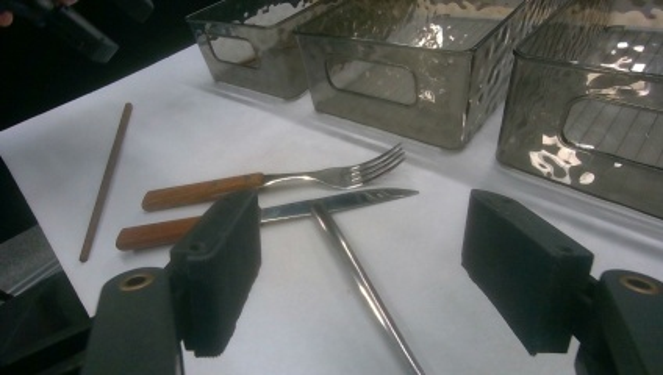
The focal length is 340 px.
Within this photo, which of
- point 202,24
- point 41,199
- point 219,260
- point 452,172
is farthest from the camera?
point 202,24

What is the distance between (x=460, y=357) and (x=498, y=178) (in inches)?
4.82

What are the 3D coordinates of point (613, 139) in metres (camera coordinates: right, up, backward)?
(0.154, 0.026, -0.183)

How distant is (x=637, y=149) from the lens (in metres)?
0.173

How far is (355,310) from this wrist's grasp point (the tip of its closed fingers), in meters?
0.086

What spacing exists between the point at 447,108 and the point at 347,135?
0.091 meters

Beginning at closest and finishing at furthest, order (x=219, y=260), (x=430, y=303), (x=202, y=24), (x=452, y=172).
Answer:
1. (x=219, y=260)
2. (x=430, y=303)
3. (x=452, y=172)
4. (x=202, y=24)

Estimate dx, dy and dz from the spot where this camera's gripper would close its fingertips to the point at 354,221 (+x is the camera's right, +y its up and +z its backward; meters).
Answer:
(0.006, -0.015, -0.109)

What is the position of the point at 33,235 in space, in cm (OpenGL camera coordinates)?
(-100.4, -16.1, -113.9)

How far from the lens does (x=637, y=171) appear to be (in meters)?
0.173

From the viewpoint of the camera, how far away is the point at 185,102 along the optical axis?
39.9cm

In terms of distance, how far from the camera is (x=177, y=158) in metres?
0.314

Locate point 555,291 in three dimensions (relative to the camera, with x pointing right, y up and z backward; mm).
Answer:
(45, -21, -67)

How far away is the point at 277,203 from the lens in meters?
0.247

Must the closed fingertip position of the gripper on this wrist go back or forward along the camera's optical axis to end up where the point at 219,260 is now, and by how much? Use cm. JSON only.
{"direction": "back", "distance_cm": 4.4}

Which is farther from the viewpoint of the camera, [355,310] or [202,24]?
[202,24]

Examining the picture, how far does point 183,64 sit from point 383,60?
36.7cm

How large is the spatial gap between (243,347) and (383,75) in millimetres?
198

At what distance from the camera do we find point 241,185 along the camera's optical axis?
25.8cm

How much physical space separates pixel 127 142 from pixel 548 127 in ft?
1.219

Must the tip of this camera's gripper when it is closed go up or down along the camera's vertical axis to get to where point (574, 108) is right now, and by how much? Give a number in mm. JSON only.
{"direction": "up", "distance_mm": 50}

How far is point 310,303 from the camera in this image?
184 millimetres

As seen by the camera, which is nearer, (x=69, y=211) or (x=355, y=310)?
(x=355, y=310)

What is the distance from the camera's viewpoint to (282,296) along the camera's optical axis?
0.190 meters

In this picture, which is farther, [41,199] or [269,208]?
[41,199]

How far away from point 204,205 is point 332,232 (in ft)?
0.351

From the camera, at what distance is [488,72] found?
231 millimetres
